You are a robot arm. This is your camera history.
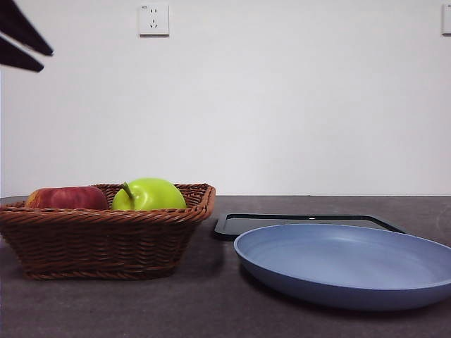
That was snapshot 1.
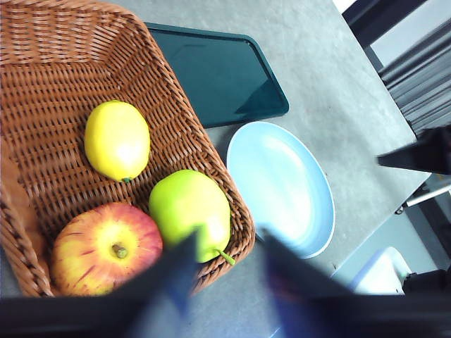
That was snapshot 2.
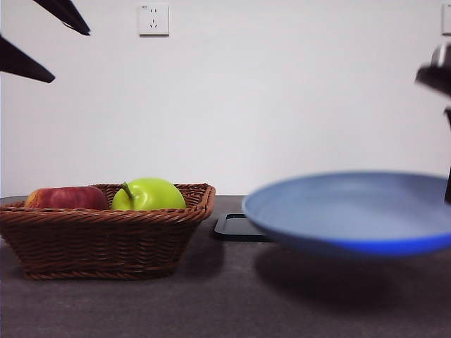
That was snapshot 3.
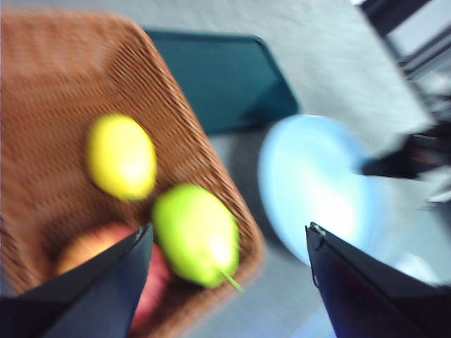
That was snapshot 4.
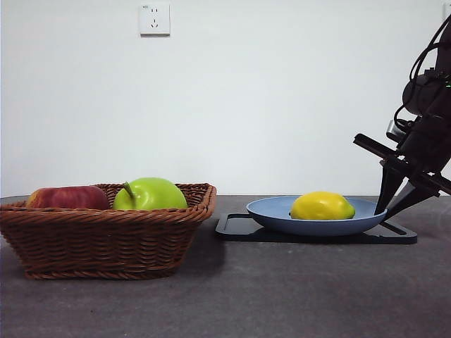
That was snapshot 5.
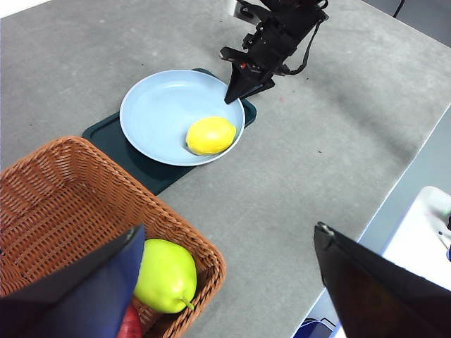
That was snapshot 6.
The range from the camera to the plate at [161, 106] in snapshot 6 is 569 millimetres.
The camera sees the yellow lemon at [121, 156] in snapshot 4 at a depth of 278 millimetres.
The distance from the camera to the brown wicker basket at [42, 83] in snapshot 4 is 319 millimetres.
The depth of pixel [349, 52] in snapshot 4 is 781 millimetres.
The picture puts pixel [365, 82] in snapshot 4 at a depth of 760 millimetres.
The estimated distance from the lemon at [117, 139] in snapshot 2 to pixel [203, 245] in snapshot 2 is 117 millimetres.
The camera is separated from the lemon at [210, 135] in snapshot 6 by 486 millimetres.
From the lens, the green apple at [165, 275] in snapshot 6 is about 333 millimetres away.
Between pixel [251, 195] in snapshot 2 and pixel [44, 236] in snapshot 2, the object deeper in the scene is pixel [251, 195] in snapshot 2.
